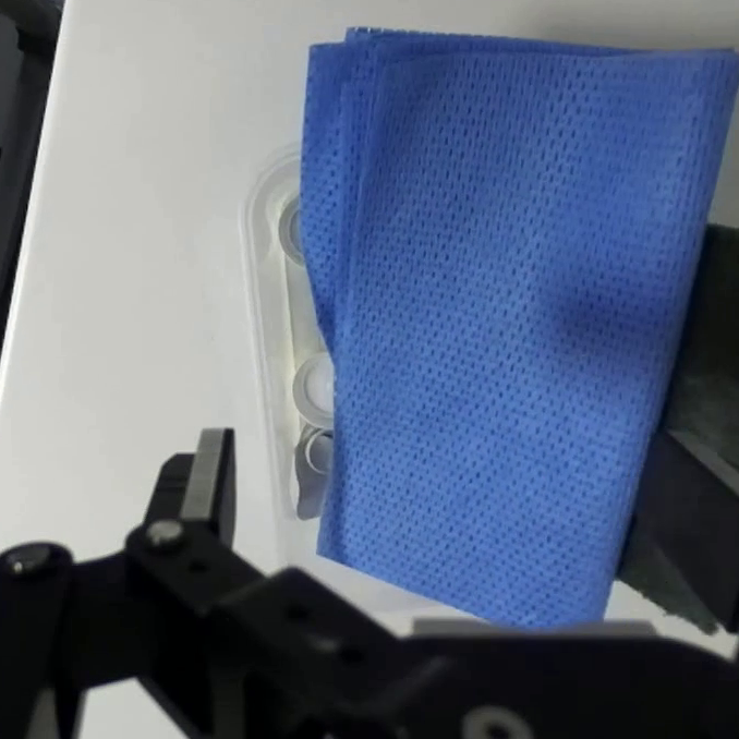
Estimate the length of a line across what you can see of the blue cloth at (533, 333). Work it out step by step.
Physical size ≈ 12.0 cm
Edges: (318, 321), (677, 341)
Apparent size = √((677 - 318)² + (341 - 321)²) = 360 px
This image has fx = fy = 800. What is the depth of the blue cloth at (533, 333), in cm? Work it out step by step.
Depth = focal length × physical size / apparent size = 800 × 12.0 / 360 = 26.7 cm
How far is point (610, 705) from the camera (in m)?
0.080
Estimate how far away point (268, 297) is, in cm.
31.6
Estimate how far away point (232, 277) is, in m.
0.315
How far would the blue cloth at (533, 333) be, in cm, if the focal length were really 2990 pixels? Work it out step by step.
Depth = focal length × physical size / apparent size = 2990 × 12.0 / 360 = 99.7 cm
